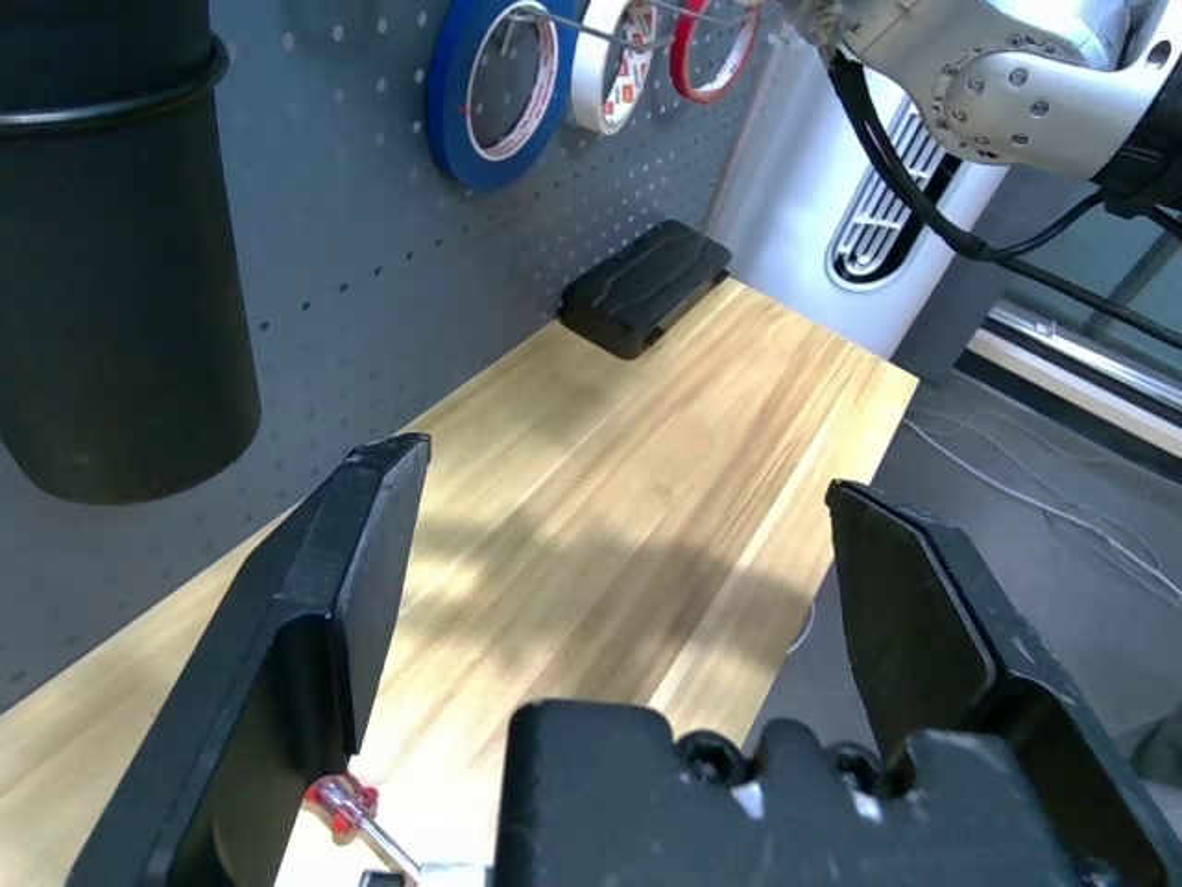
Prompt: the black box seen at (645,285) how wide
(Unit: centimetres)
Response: To fit around the black box seen at (645,285), the fingers should spread 8.2 cm.

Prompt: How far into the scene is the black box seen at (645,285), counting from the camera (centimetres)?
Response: The z-distance from the camera to the black box seen at (645,285) is 63.4 cm.

